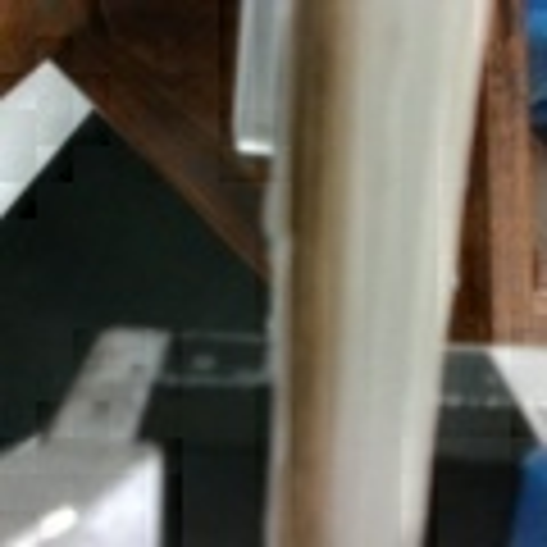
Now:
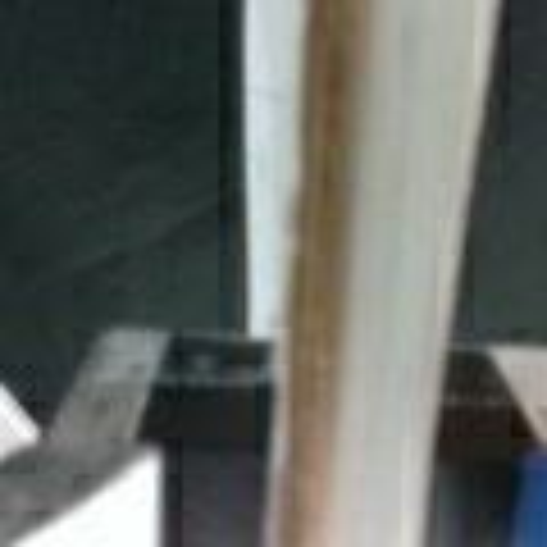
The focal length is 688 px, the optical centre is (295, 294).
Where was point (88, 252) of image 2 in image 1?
out of view
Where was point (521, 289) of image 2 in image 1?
out of view
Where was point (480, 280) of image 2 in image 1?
out of view
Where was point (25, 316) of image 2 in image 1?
out of view
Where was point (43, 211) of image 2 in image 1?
out of view
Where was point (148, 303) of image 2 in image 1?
out of view
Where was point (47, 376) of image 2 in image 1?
out of view
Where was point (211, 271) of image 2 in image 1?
out of view
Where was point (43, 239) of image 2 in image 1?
out of view
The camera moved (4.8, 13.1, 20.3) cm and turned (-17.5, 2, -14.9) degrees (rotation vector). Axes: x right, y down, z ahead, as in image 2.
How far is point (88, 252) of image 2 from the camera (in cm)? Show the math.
Same point in image 1: out of view, so can't triangulate
Depth by eye ≈ 53.2 cm
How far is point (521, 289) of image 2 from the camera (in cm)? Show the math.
Same point in image 1: out of view, so can't triangulate
Depth by eye ≈ 49.7 cm
